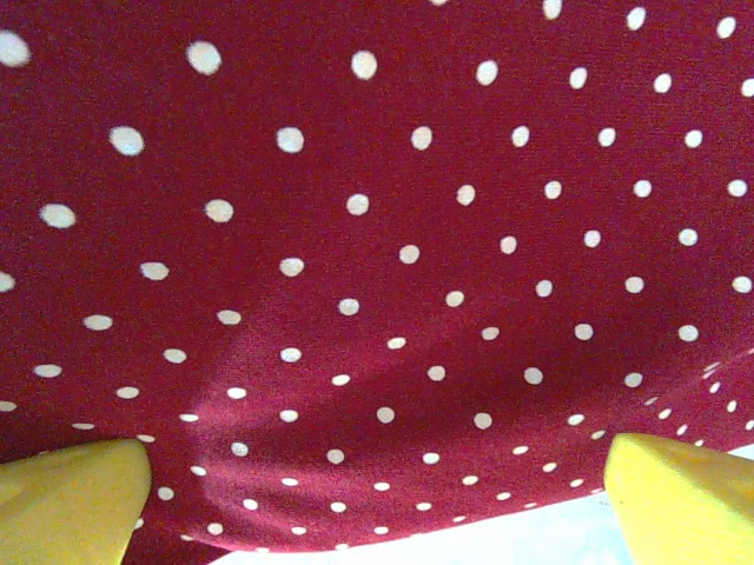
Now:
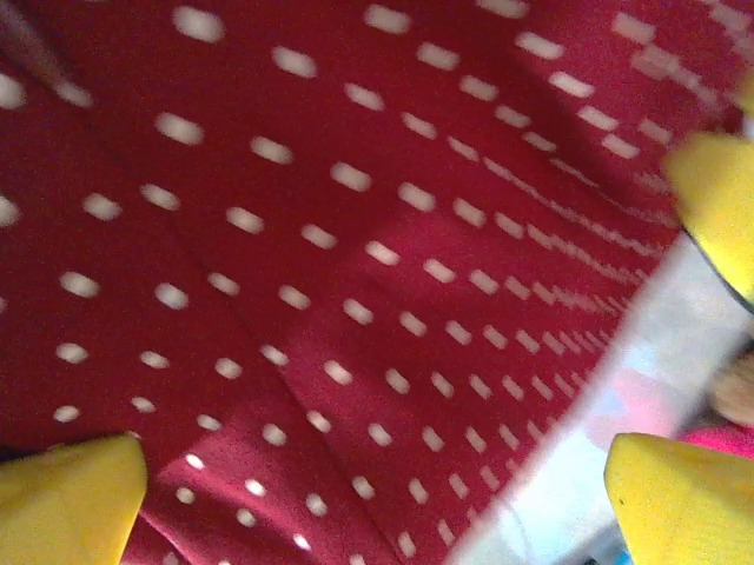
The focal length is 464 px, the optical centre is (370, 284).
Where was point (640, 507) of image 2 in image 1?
on the gripper
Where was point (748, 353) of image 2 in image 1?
out of view
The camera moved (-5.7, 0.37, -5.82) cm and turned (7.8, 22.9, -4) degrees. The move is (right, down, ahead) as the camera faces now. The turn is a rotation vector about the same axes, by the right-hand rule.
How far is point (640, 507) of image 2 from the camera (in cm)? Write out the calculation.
Match in image 1: it moves with the camera, so can't triangulate
Depth ≈ 8.3 cm
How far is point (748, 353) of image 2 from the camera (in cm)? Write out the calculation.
Match in image 1: out of view, so can't triangulate
Depth ≈ 43.5 cm
